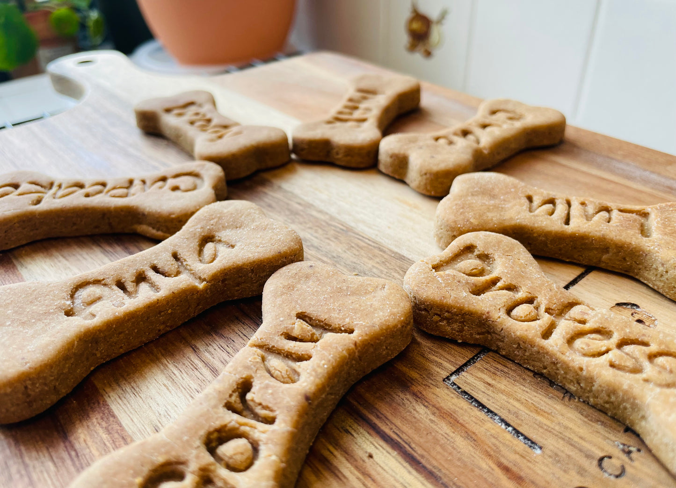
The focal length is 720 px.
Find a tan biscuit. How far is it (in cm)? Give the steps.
Pixel: (468, 144)
Endpoints: (382, 171), (563, 115)
Size in pixels = sqrt((563 - 382)**2 + (171 - 115)**2) = 189 px
Actual size ~ 7.5 cm
Depth = focal length * actual size / size in pixels = 720 * 7.5 / 189 = 28.6 cm
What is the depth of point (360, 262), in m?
0.240
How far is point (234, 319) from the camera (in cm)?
22.1
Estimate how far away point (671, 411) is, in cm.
17.4
